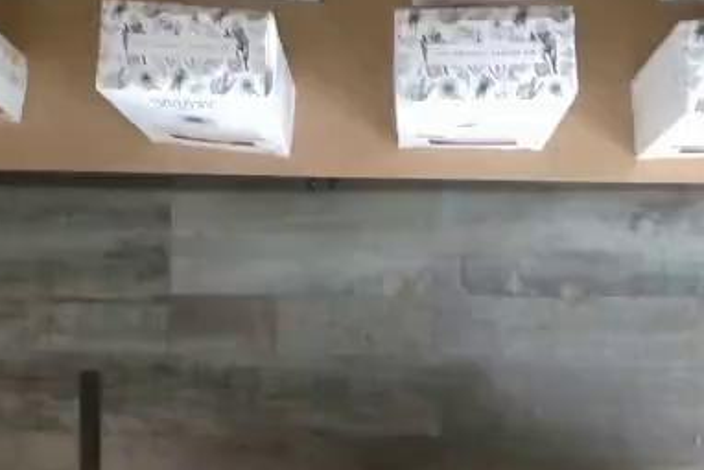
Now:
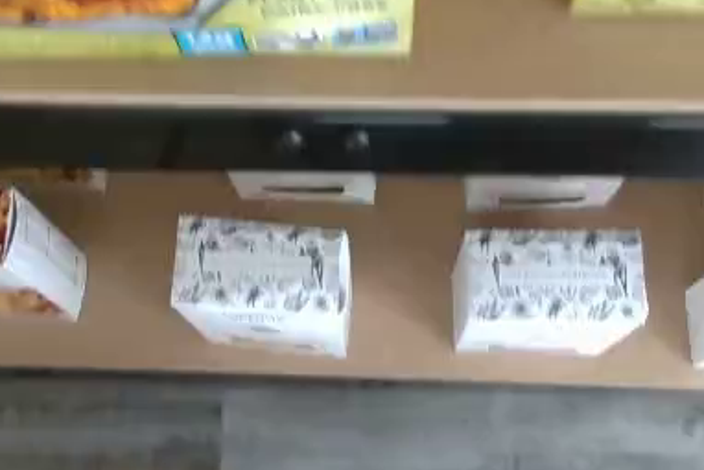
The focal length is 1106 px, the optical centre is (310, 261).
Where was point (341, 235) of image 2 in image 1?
[268, 16]
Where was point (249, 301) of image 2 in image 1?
[175, 85]
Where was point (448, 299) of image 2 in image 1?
[389, 92]
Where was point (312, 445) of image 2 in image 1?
[261, 247]
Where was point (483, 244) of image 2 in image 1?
[412, 22]
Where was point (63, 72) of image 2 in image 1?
out of view
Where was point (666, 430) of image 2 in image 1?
[612, 226]
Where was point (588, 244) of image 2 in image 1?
[518, 20]
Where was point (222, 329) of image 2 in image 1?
[155, 120]
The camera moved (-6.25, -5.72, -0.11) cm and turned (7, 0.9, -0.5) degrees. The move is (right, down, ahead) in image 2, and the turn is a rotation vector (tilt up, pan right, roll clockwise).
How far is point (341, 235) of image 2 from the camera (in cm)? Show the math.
In image 1: (268, 16)
Lens distortion: small
With the camera's turn undone = (268, 16) rotated by (-7, -0.9, 0.5) degrees = (253, 154)
Disparity in x = 253 - 341 = -88 px
Pixels from centre = 253 - 310 = -57 px
Depth = (focal length * move right - pixels from centre * move ahead) / disparity = (1106 * (-6.25) - (-57) * (-0.11)) / (-88) = (-6912.5 - 6.27) / (-88) = -6918.77 / (-88) = 78.6 cm
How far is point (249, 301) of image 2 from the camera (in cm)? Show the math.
In image 1: (175, 85)
Lens distortion: small
With the camera's turn undone = (175, 85) rotated by (-7, -0.9, 0.5) degrees = (160, 220)
Disparity in x = 160 - 249 = -89 px
Pixels from centre = 160 - 310 = -150 px
Depth = (focal length * move right - pixels from centre * move ahead) / disparity = (1106 * (-6.25) - (-150) * (-0.11)) / (-89) = (-6912.5 - 16.5) / (-89) = -6929 / (-89) = 77.9 cm
